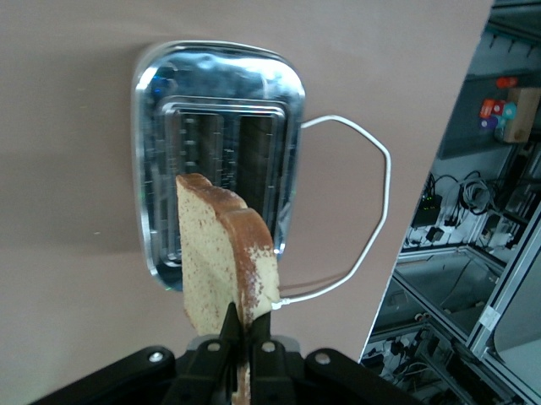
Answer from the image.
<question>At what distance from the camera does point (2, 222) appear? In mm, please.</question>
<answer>417 millimetres.</answer>
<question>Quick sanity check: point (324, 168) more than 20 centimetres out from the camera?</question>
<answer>Yes.</answer>
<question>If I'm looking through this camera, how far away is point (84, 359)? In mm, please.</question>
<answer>546 millimetres.</answer>
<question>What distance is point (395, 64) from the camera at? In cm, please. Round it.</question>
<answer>54 centimetres.</answer>
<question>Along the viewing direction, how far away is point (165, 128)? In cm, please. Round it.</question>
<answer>27 centimetres.</answer>
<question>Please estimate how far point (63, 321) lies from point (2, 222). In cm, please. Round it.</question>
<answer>18 centimetres.</answer>
